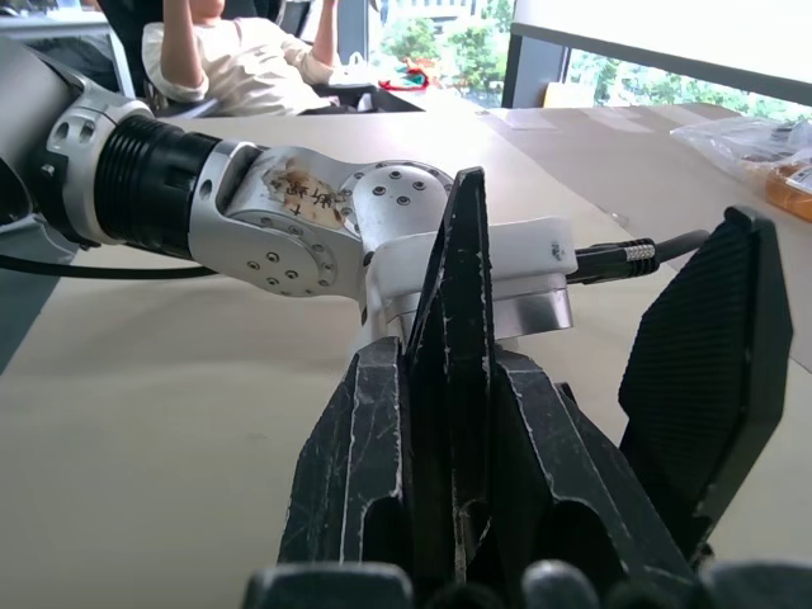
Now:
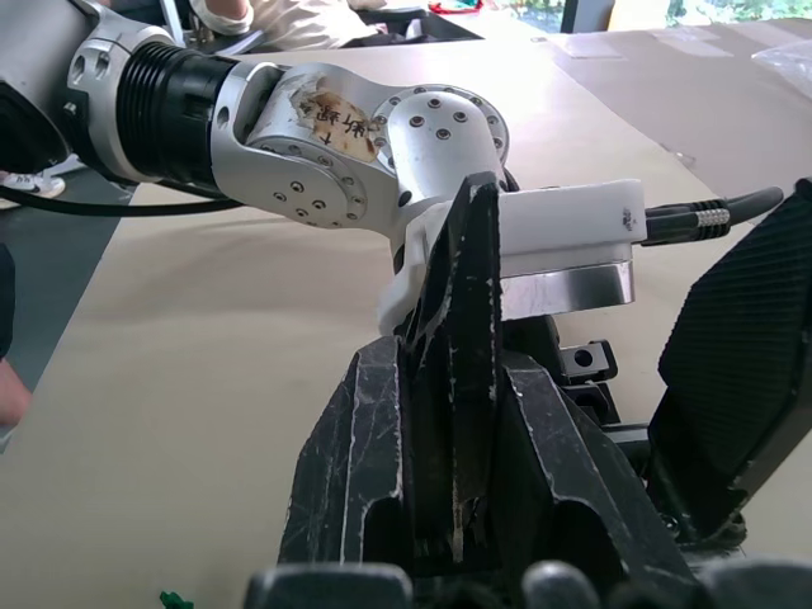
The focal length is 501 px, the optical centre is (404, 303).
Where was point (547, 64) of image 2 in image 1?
[490, 133]
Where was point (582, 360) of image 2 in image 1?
hidden
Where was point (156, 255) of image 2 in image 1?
[103, 310]
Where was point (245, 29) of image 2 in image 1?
[200, 97]
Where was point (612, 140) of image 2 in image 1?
[553, 202]
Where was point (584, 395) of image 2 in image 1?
hidden
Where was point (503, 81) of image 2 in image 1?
[450, 149]
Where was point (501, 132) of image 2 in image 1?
hidden
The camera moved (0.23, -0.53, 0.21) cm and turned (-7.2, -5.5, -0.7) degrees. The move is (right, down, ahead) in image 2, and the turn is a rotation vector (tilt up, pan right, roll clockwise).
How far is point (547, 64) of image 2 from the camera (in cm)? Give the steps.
Same point in image 1: (490, 133)
Lens distortion: small
With the camera's turn undone = (490, 133) rotated by (7.2, 5.5, 0.7) degrees = (549, 56)
Shift in y = 56 − 64 = -8 px, too small to triangulate
Depth by eye ≈ 50.7 cm
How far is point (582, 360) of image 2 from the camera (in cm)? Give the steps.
Same point in image 1: hidden, so can't triangulate
Depth by eye ≈ 13.6 cm
